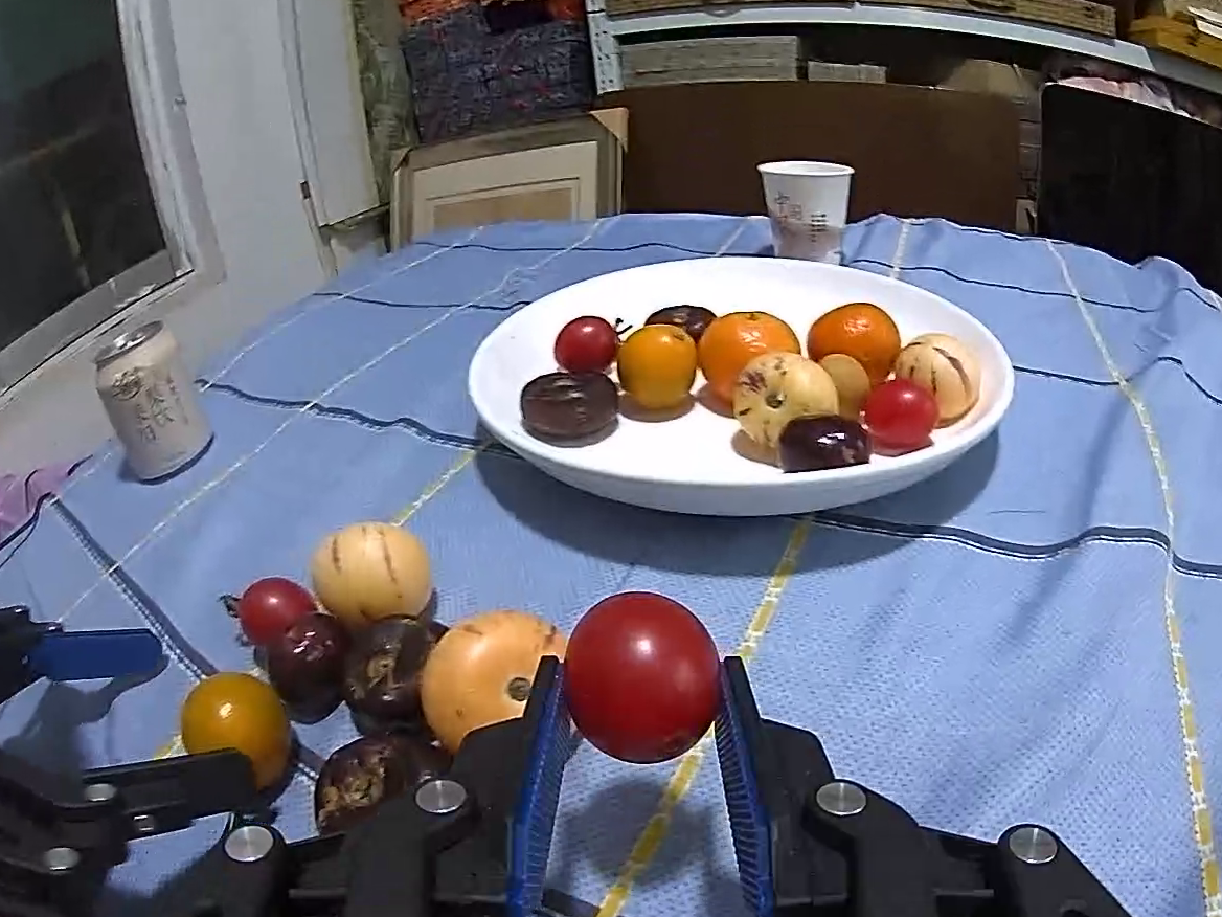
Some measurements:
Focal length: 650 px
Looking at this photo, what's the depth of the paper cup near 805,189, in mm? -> Approximately 425 millimeters.
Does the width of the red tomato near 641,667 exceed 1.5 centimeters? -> Yes
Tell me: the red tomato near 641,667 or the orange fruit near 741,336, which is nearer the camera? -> the red tomato
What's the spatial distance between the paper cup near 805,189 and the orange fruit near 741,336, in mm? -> I get 236 millimeters.
